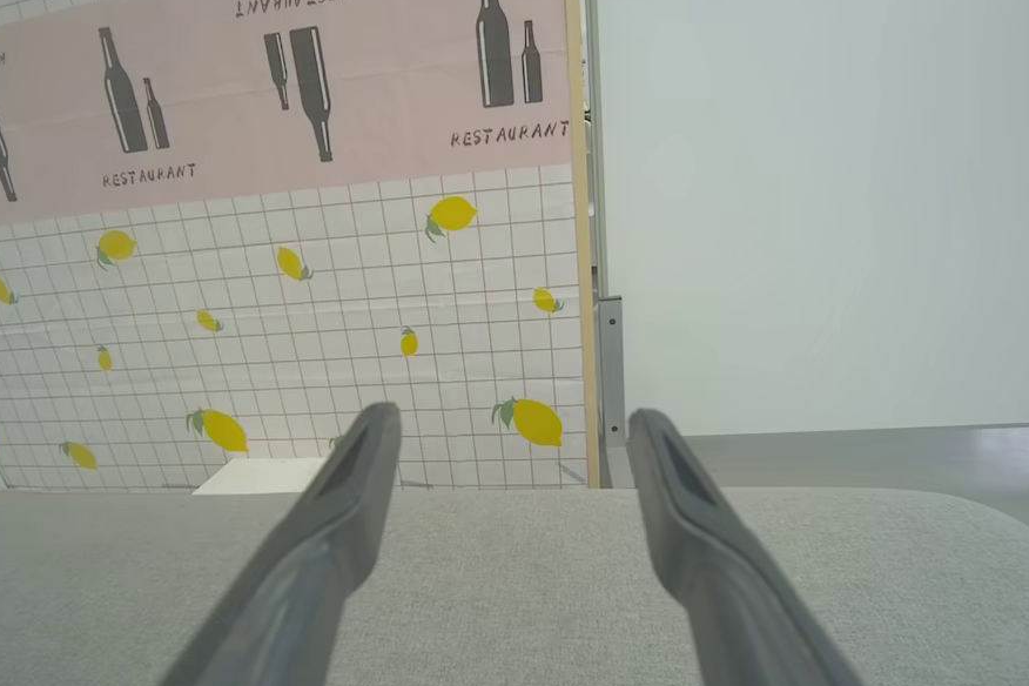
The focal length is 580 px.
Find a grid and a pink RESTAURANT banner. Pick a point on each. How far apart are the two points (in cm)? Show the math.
Grid: pixel (303, 361), depth ≈ 102.5 cm
Pink RESTAURANT banner: pixel (356, 67), depth ≈ 85.4 cm
Offset across the image ≈ 45.1 cm
Depth offset = 102.5 - 85.4 = 17.1 cm
Straight-line distance = √(offset across the image² + depth offset²) = √(45.1² + 17.1²) = 48.2 cm
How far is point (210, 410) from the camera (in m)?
1.09
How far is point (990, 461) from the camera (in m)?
1.10
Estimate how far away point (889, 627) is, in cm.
30.8
